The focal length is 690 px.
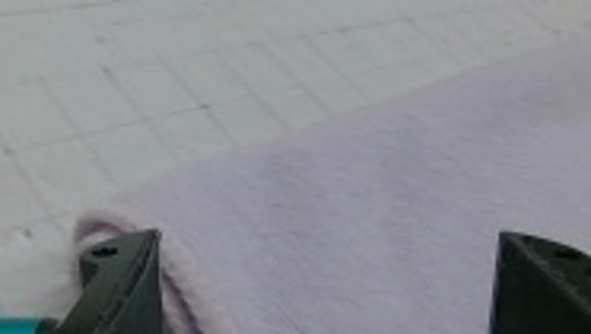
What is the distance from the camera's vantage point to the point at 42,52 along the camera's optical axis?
0.663 feet

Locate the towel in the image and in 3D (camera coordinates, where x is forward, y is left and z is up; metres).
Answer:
(538, 157), at (0.238, -0.081, 0.003)

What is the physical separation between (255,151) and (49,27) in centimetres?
7.7

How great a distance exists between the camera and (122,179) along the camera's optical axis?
17.4cm

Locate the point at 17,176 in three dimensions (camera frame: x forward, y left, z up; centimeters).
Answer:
(16.3, 6.7, -0.2)

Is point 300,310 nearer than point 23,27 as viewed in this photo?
Yes

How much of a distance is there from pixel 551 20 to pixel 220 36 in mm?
180

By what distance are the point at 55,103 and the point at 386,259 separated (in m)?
0.098

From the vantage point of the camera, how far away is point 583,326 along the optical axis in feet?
0.262

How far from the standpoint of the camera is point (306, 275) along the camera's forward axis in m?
0.165

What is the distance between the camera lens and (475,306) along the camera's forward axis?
175 mm

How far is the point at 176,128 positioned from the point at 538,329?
0.421 ft

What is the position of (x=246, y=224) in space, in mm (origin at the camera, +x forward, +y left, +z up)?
(169, 12, -14)

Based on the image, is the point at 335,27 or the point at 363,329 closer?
the point at 363,329

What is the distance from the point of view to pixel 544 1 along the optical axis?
0.357 meters

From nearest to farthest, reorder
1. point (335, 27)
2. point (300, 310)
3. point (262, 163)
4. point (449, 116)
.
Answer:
point (300, 310) < point (262, 163) < point (449, 116) < point (335, 27)

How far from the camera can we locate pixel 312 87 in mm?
233

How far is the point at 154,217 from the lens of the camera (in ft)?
0.473
